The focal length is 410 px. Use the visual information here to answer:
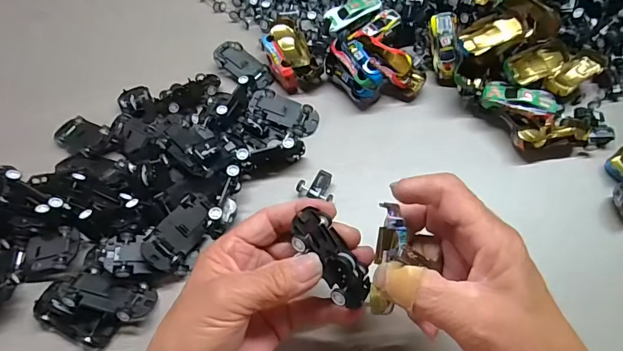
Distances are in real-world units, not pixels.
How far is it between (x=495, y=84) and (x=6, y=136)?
60.9cm

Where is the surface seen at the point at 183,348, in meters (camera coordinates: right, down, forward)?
(-0.063, 0.086, 0.208)

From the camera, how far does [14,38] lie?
1.796 ft

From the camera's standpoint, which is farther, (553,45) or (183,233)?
(553,45)

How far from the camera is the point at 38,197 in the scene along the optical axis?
12.77 inches

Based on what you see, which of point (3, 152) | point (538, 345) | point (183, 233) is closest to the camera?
point (538, 345)

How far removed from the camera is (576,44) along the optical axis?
0.387 meters

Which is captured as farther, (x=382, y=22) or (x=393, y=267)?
(x=382, y=22)

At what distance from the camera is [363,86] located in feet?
1.201

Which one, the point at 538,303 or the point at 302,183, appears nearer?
the point at 538,303

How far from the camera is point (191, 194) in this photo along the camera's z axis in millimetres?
331

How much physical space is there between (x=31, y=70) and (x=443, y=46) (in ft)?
1.742

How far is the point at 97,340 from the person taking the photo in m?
0.296

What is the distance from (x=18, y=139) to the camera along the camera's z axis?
0.573 metres

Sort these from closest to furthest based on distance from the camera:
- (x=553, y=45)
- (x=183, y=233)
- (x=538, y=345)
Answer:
(x=538, y=345) < (x=183, y=233) < (x=553, y=45)

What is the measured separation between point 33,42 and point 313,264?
1.757ft

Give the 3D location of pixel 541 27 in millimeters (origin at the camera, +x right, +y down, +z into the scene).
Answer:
(222, -143, 379)

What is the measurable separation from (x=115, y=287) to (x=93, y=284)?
0.015 m

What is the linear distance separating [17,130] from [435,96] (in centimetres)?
55.0

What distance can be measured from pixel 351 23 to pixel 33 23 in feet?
1.386

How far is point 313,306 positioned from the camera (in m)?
0.252

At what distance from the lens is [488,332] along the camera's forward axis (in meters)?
0.182

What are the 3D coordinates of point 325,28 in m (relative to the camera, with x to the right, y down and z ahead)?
(0.015, -0.154, 0.423)
